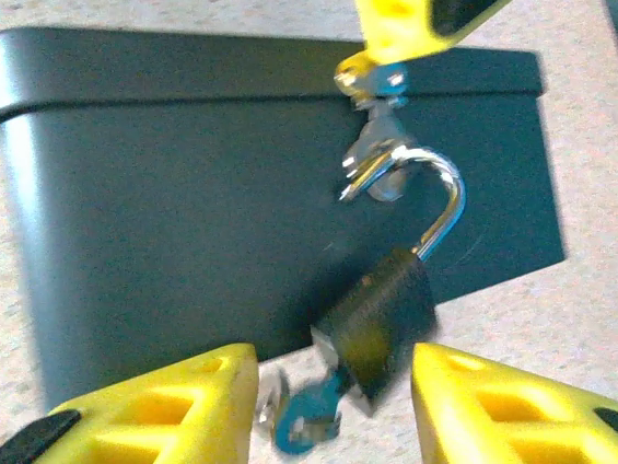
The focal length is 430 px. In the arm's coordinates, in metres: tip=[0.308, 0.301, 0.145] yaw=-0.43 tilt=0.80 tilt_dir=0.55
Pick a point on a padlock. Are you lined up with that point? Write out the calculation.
Padlock: pixel (379, 316)
Where the gripper would land if lowered straight down: (332, 364)
Error right in the picture ≈ 0.010 m
Error up in the picture ≈ 0.010 m
Picture right, in the arm's axes = (cos(yaw), sin(yaw)) = (cos(-0.43), sin(-0.43)) = (0.909, -0.417)
Picture up, in the arm's axes = (-sin(yaw), cos(yaw)) = (0.417, 0.909)
Move = error right · picture right + error up · picture up = 0.010 · (0.909, -0.417) + 0.010 · (0.417, 0.909) = (0.013, 0.005) m
Goal = tip + move = (0.308, 0.301) + (0.013, 0.005) = (0.321, 0.306) m
Distance to move = √(0.013² + 0.005²) = 0.014 m
Lined up (within 0.02 m)? 0.014 < 0.02, so yes
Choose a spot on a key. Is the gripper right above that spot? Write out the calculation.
Key: pixel (302, 421)
Where the gripper would land if lowered straight down: (332, 364)
Error right in the picture ≈ -0.005 m
Error up in the picture ≈ -0.012 m
Picture right, in the arm's axes = (cos(yaw), sin(yaw)) = (cos(-0.43), sin(-0.43)) = (0.909, -0.417)
Picture up, in the arm's axes = (-sin(yaw), cos(yaw)) = (0.417, 0.909)
Move = error right · picture right + error up · picture up = -0.005 · (0.909, -0.417) + (-0.012) · (0.417, 0.909) = (-0.010, -0.009) m
Goal = tip + move = (0.308, 0.301) + (-0.010, -0.009) = (0.298, 0.292) m
Distance to move = √((-0.010)² + (-0.009)²) = 0.013 m
Lined up (within 0.02 m)? 0.013 < 0.02, so yes
